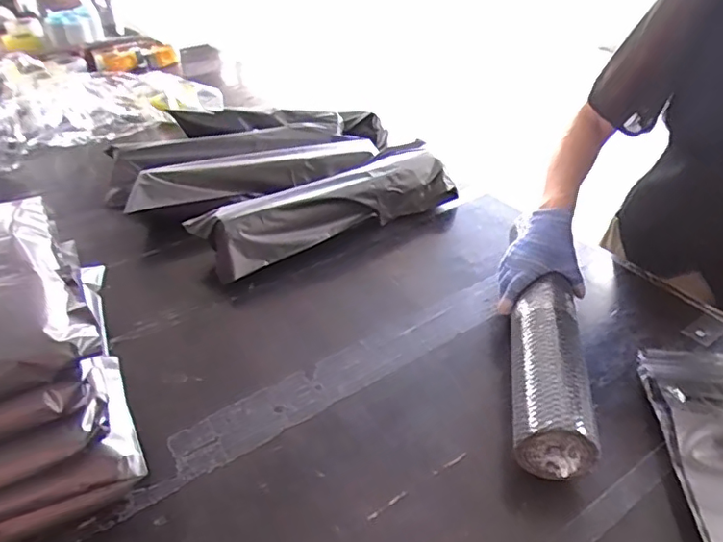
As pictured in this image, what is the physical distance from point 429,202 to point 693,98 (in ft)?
1.672

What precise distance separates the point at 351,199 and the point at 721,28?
25.96 inches

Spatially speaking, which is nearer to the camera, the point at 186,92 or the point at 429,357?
the point at 429,357

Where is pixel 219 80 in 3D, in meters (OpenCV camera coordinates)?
(-0.545, -0.733, 2.145)

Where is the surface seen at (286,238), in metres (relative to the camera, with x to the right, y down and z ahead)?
(-0.143, -0.061, 1.058)

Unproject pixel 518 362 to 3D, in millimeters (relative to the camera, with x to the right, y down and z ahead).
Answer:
(218, 128, 776)

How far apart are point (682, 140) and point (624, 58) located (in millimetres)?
171

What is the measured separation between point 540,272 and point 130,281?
754 millimetres

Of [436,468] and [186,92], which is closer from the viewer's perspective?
[436,468]

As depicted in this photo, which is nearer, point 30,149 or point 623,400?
point 623,400

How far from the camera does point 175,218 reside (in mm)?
1186

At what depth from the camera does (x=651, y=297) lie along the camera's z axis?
3.323 ft

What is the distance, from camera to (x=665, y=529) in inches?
25.16

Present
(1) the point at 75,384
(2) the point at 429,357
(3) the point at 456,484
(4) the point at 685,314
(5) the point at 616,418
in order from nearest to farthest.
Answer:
(1) the point at 75,384, (3) the point at 456,484, (5) the point at 616,418, (2) the point at 429,357, (4) the point at 685,314

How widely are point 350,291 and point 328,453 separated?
37.9 centimetres

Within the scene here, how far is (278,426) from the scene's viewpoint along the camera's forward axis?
0.765 m

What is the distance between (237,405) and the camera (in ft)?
2.600

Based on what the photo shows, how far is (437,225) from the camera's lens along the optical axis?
1208 mm

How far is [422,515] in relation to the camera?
2.158ft

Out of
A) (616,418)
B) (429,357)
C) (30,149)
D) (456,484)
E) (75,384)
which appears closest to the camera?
(75,384)

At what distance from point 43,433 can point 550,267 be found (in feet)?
2.337

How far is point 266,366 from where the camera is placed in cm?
85.1

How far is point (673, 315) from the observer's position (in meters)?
0.973
